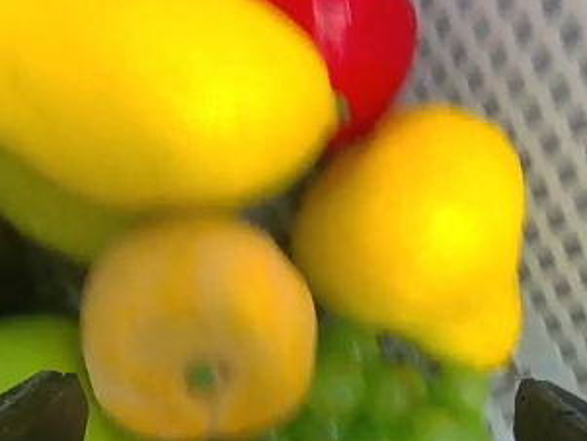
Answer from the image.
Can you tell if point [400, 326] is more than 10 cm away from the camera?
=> yes
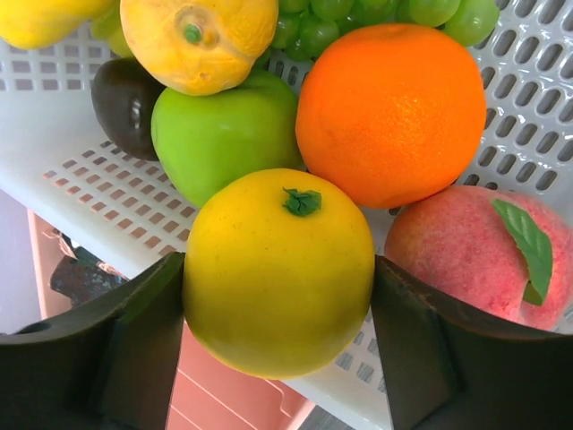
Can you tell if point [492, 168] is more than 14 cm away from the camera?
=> yes
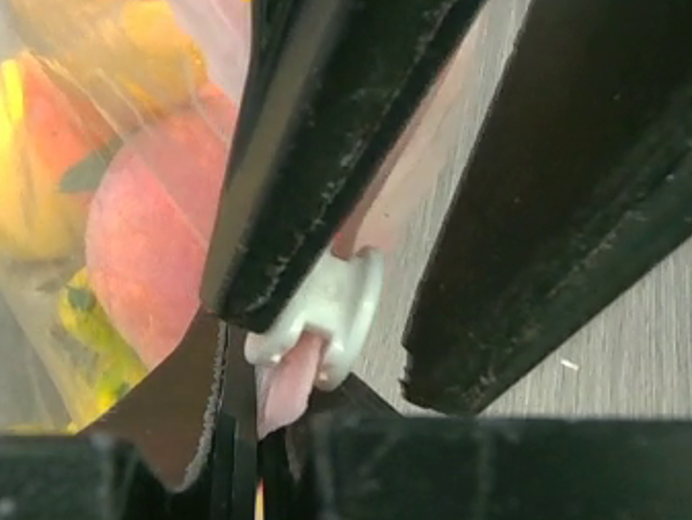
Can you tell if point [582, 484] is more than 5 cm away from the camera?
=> no
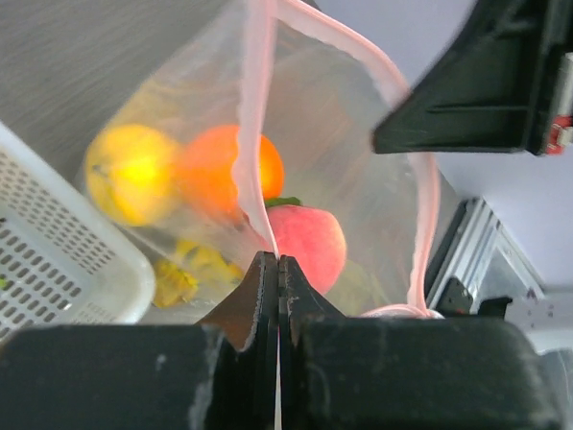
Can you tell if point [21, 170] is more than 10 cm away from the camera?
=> yes
